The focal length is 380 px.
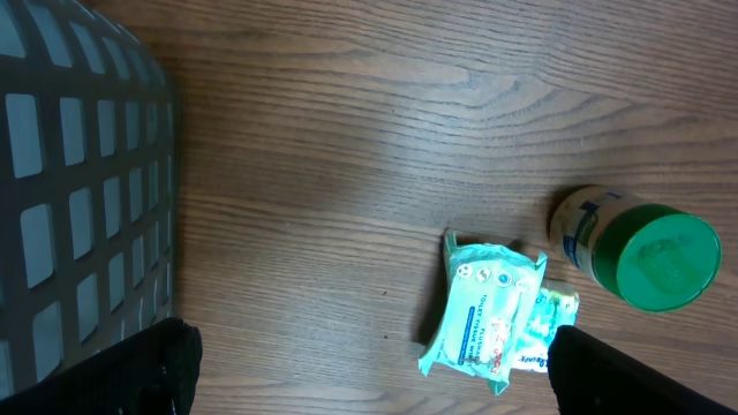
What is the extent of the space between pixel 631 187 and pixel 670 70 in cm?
9.0

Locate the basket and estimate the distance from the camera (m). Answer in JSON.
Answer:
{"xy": [69, 173], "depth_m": 0.131}

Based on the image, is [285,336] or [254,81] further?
[285,336]

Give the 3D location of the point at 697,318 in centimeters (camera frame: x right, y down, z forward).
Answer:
(29.7, 10.0, 33.7)

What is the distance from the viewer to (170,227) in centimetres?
26.4

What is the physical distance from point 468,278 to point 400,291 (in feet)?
0.20

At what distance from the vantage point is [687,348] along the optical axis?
1.132ft

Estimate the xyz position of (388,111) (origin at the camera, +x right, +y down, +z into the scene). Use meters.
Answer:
(0.013, -0.072, 0.277)

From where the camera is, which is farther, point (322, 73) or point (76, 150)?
point (322, 73)

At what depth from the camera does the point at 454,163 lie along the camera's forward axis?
0.948 feet

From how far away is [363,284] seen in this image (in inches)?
12.29

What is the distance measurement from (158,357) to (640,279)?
258 mm

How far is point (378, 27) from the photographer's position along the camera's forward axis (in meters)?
0.26

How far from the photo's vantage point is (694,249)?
0.22 meters

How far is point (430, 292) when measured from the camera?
317 mm

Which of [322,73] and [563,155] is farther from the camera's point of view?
[563,155]

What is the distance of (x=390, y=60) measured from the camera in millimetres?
267

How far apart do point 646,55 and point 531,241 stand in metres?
0.16
